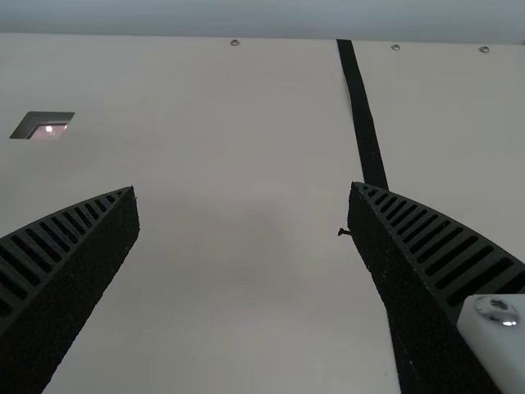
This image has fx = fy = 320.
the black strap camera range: 0.366 metres
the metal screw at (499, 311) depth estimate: 0.058 metres
